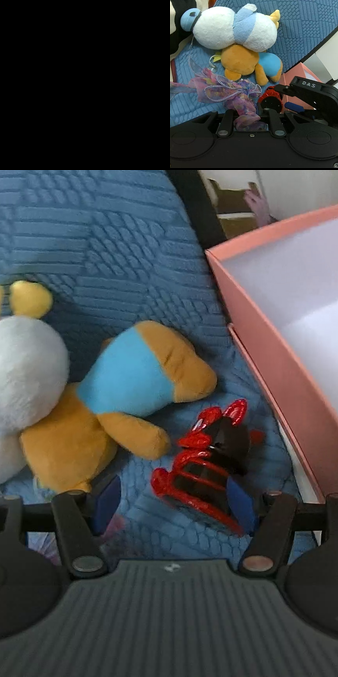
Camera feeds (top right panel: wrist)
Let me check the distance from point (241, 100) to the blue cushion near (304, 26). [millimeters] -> 297
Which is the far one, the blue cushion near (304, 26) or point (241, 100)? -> blue cushion near (304, 26)
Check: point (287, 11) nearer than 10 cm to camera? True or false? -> False.
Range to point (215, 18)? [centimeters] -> 16.9
